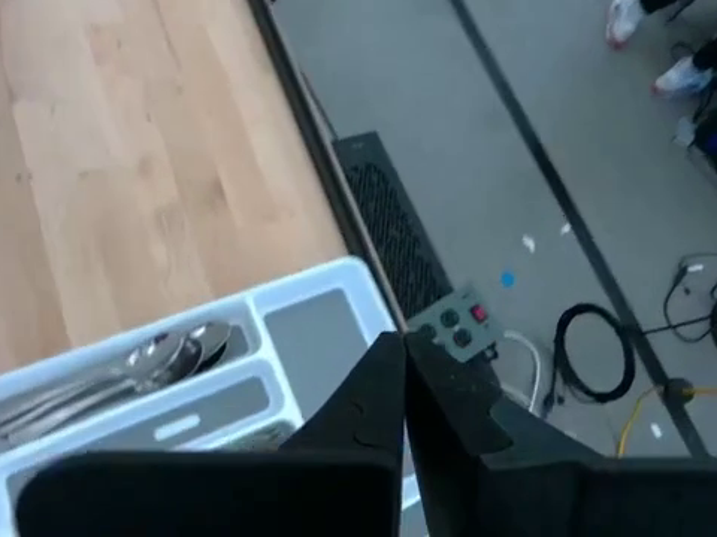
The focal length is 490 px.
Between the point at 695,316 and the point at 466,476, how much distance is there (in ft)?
6.87

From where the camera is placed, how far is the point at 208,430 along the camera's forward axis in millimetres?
460

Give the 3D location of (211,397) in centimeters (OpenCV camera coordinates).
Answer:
(-14.4, 12.6, 47.0)

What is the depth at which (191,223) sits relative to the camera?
527mm

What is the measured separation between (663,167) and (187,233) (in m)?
2.10

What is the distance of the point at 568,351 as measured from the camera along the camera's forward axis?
5.024 ft

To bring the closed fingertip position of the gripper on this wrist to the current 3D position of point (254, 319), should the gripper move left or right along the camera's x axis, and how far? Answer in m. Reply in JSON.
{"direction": "left", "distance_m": 0.110}

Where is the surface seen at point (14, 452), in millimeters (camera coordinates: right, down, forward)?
(-295, 158, 406)

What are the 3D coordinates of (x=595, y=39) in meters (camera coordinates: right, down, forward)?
(1.064, -1.032, 2.177)

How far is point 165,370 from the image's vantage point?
42.9 centimetres

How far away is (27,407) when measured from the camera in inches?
16.50

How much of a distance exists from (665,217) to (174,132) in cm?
195.1

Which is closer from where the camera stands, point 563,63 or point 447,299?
point 447,299

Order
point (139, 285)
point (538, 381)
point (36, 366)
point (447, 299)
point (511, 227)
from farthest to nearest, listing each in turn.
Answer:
1. point (511, 227)
2. point (538, 381)
3. point (447, 299)
4. point (139, 285)
5. point (36, 366)

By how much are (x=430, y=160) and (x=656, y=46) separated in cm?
143.5

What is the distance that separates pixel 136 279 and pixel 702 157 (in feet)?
7.82

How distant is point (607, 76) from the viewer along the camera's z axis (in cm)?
210.9

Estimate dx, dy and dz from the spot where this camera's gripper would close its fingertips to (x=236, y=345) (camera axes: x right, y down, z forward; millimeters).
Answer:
(-127, 55, 358)

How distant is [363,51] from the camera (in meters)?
1.81

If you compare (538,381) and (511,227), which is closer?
(538,381)

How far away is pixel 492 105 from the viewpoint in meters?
1.88

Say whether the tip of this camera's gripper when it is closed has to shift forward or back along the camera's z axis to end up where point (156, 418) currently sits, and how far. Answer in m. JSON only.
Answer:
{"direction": "forward", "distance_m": 0.343}

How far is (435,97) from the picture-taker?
5.960ft

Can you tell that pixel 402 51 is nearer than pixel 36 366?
No

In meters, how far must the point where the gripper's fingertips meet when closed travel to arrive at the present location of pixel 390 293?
0.42

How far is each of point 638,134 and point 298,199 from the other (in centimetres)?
197.9

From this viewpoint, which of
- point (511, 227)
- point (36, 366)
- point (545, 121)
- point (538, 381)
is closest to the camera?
point (36, 366)
